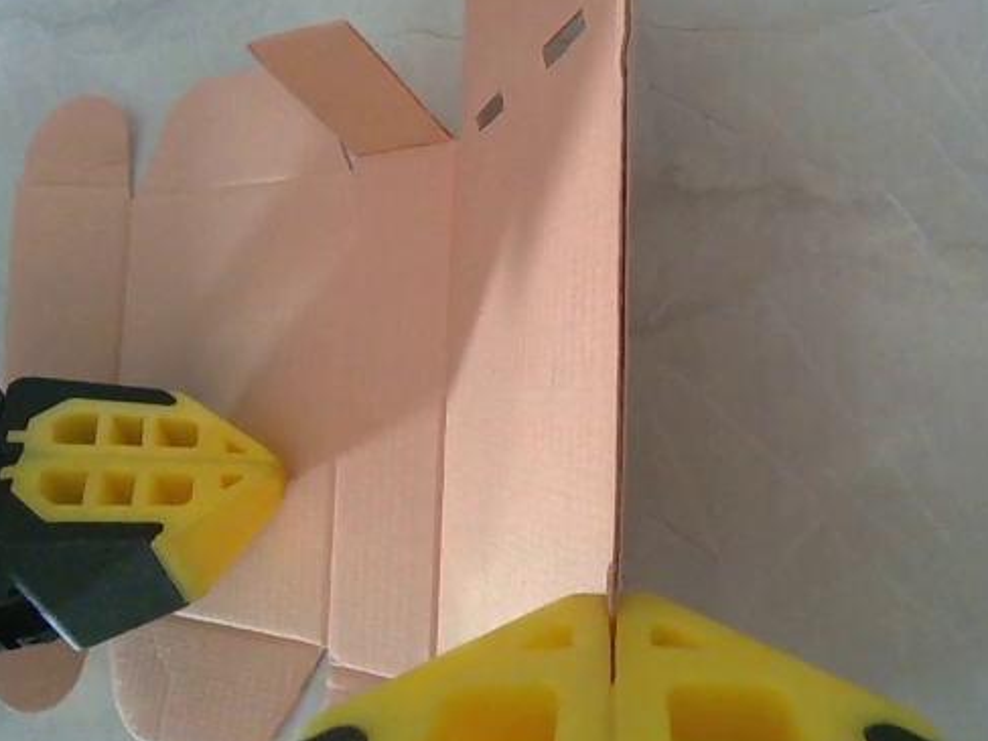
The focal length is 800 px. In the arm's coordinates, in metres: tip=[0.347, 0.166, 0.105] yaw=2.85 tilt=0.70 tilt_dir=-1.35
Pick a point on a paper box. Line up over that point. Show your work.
Paper box: pixel (386, 291)
Spot straight below the gripper: (770, 548)
Offset right in the image ≈ -0.107 m
Offset up in the image ≈ 0.068 m
Image right, in the arm's axes = (cos(yaw), sin(yaw)) = (cos(2.85), sin(2.85)) = (-0.958, 0.287)
Image up, in the arm's axes = (-sin(yaw), cos(yaw)) = (-0.287, -0.958)
Move = offset right × image right + offset up × image up = -0.107 × (-0.958, 0.287) + 0.068 × (-0.287, -0.958) = (0.083, -0.096) m
Goal = tip + move = (0.347, 0.166) + (0.083, -0.096) = (0.430, 0.070) m
Distance to move = √(0.083² + (-0.096)²) = 0.127 m
Lined up already (within 0.02 m)? 0.127 ≥ 0.02, so no
